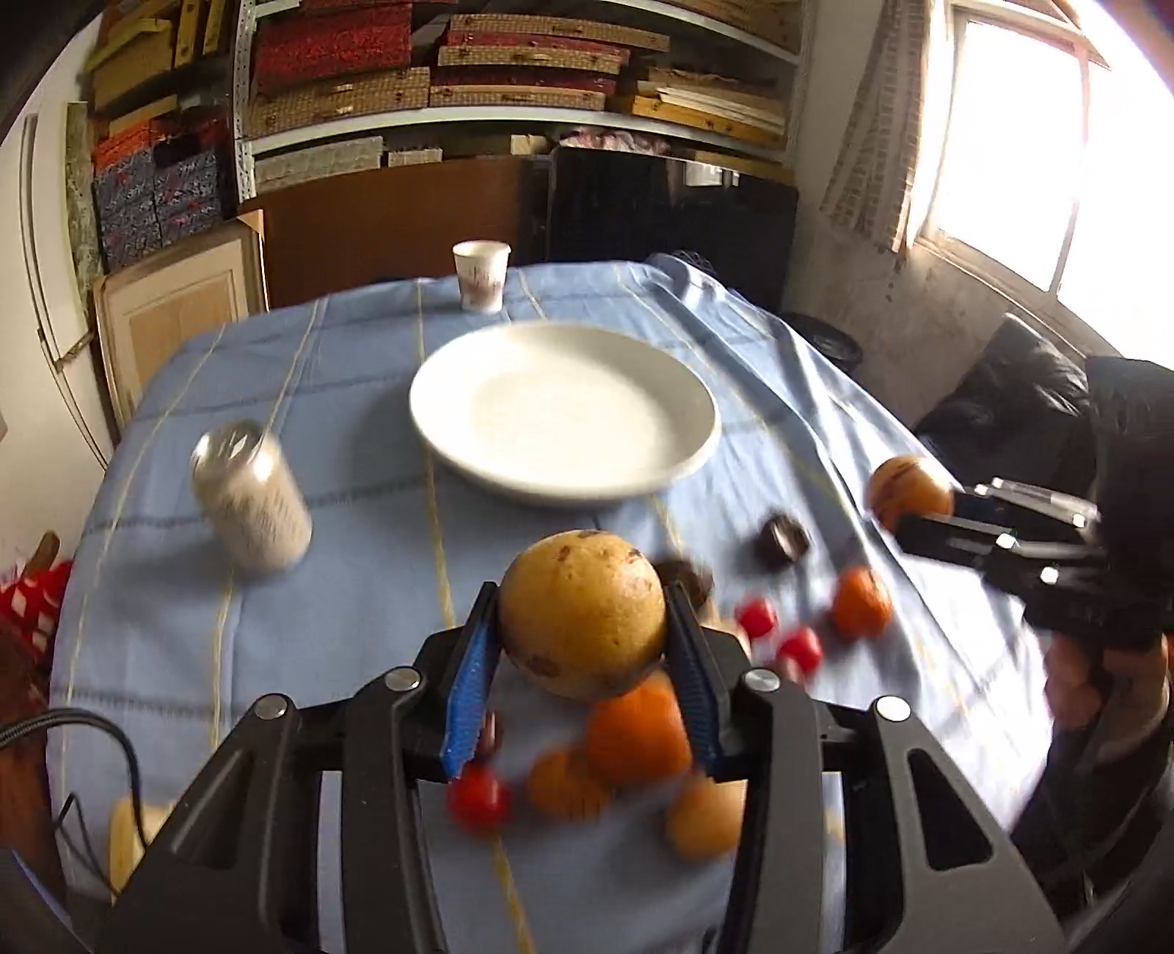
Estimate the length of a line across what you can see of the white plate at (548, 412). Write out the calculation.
Physical size ~ 24.7 cm
Edge pixels: (409, 400), (719, 427)
Size in pixels = sqrt((719 - 409)**2 + (427 - 400)**2) = 311 px
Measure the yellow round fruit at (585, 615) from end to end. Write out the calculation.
Physical size ~ 4.0 cm
Edge pixels: (500, 622), (665, 609)
Size in pixels = sqrt((665 - 500)**2 + (622 - 609)**2) = 166 px
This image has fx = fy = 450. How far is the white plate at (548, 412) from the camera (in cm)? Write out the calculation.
Depth = focal length * physical size / size in pixels = 450 * 24.7 / 311 = 35.7 cm
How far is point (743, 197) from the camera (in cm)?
127.1
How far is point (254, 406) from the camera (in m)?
0.369
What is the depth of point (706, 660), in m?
0.086
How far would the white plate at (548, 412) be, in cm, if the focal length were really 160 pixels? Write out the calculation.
Depth = focal length * physical size / size in pixels = 160 * 24.7 / 311 = 12.7 cm
